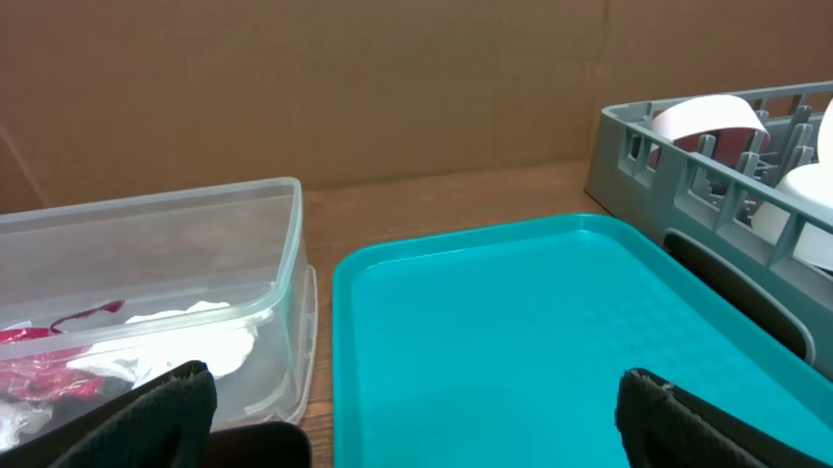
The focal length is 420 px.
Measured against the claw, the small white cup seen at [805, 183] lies right.
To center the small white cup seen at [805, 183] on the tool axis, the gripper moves 11.4 in to the right and 1.2 in down.
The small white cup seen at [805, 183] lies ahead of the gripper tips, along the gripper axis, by 9.0 in.
